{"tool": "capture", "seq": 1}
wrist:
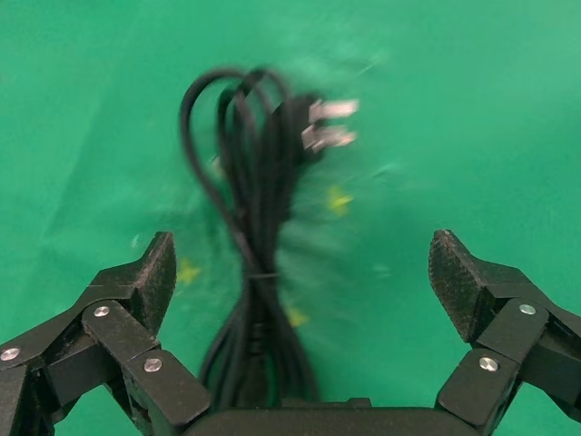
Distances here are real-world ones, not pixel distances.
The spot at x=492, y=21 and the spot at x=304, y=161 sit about 0.12 metres from each other.
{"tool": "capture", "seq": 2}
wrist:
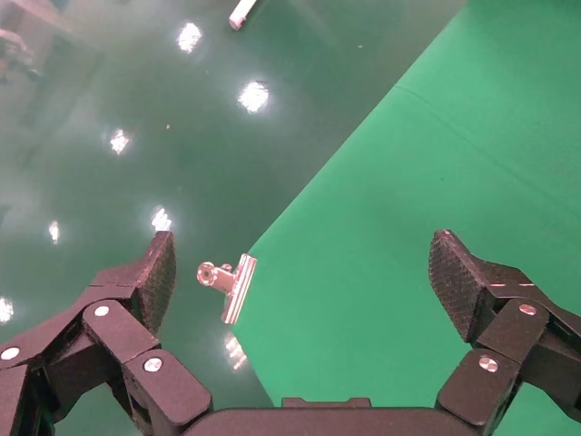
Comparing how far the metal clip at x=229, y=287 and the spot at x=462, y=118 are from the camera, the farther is the metal clip at x=229, y=287.
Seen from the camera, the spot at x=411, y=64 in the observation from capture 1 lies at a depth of 0.21 metres.
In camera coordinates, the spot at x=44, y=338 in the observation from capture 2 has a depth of 0.09 metres.
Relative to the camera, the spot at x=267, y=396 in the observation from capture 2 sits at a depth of 0.40 metres.
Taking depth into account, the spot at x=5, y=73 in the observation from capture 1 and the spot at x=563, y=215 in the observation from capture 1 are 0.32 metres apart.
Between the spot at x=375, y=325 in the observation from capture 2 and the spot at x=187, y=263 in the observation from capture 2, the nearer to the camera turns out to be the spot at x=375, y=325 in the observation from capture 2.
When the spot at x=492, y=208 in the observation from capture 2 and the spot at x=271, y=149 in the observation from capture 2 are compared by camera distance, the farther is the spot at x=271, y=149 in the observation from capture 2.
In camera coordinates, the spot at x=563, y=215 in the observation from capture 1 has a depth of 0.20 metres.
